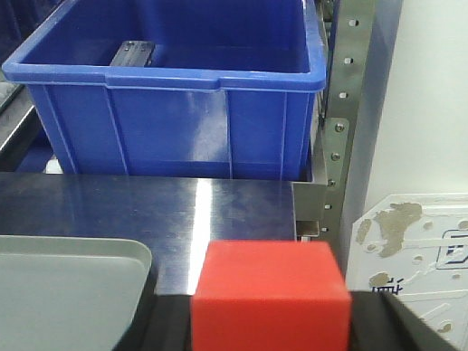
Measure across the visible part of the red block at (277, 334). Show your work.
True size ≈ 3.1 cm
Edge pixels: (193, 334), (348, 334)
Size in pixels = 348 − 193 = 155 px
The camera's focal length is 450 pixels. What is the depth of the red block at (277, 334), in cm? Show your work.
Depth = focal length × true size / size in pixels = 450 × 3.1 / 155 = 9.0 cm
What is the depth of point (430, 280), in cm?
93.2
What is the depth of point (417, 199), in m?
0.83
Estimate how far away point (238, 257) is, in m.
0.10
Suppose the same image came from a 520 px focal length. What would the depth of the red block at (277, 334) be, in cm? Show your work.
Depth = focal length × true size / size in pixels = 520 × 3.1 / 155 = 10.4 cm
